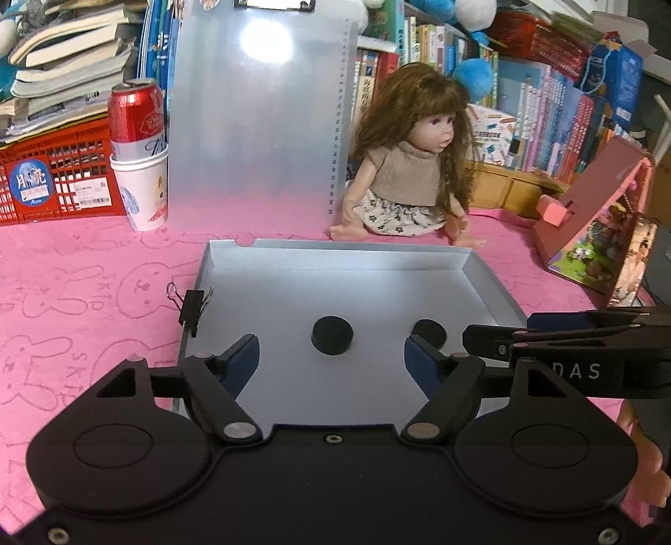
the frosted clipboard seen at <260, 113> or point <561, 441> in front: point <561, 441>
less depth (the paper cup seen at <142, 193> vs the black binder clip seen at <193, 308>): black binder clip
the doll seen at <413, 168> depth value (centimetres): 38.0
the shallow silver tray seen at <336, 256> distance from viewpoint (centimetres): 32.0
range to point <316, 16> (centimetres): 29.5
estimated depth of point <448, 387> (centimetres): 7.6
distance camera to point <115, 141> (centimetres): 25.9
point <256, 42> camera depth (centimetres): 29.5
